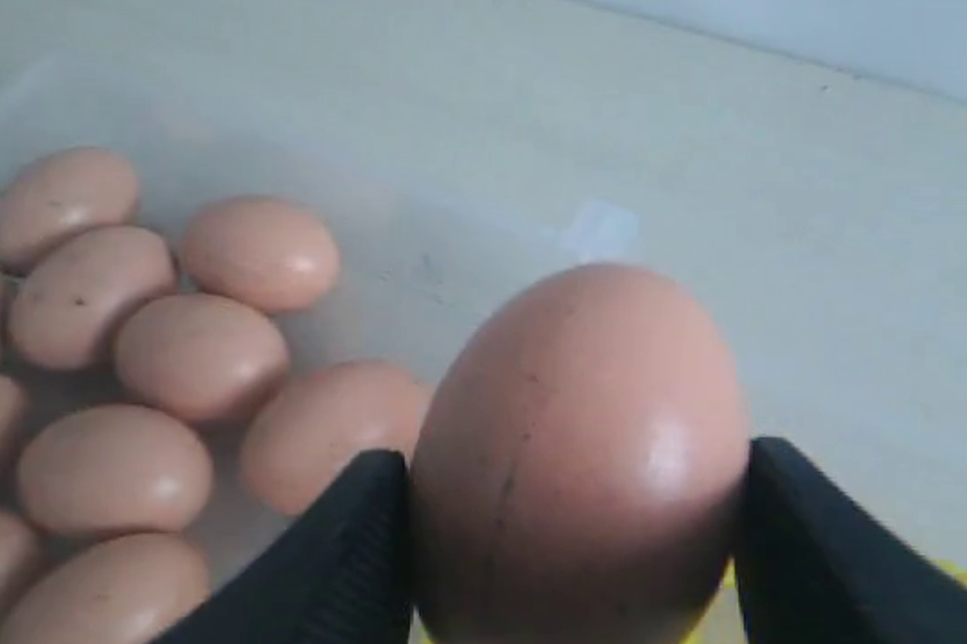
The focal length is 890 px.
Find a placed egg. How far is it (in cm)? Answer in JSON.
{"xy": [334, 414], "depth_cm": 26.6}
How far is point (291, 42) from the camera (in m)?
0.435
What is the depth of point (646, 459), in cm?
10.0
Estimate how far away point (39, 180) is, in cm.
32.3
